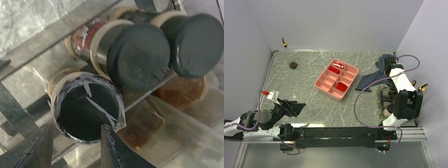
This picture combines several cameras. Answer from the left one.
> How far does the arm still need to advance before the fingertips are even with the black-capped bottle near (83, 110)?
1.3 centimetres
